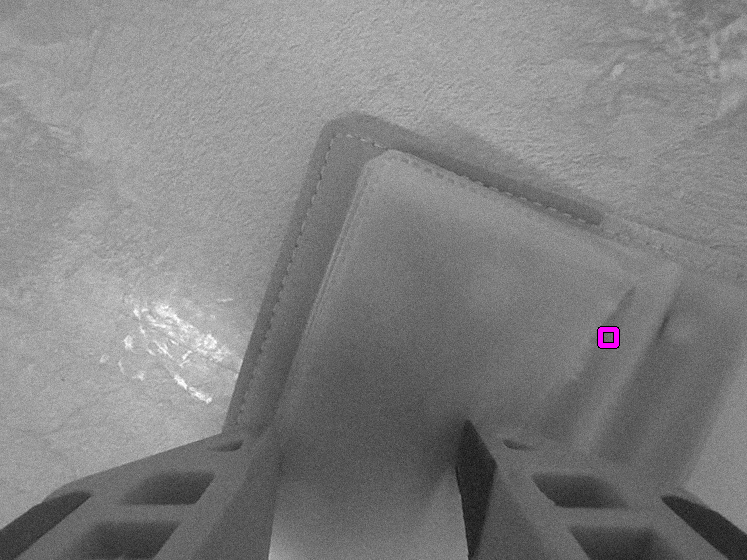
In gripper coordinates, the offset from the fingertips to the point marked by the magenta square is 4.8 cm right, 2.0 cm up and 1.0 cm forward.
